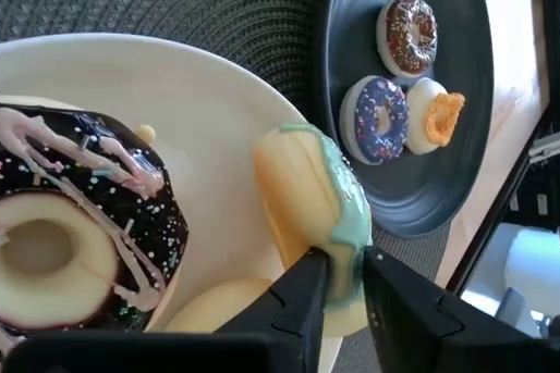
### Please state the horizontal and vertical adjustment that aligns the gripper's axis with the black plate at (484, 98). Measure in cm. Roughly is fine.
14 cm to the right, then 4 cm up

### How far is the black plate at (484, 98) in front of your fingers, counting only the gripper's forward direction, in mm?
194 mm

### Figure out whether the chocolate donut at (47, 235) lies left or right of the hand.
left

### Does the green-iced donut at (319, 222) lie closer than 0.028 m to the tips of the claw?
yes

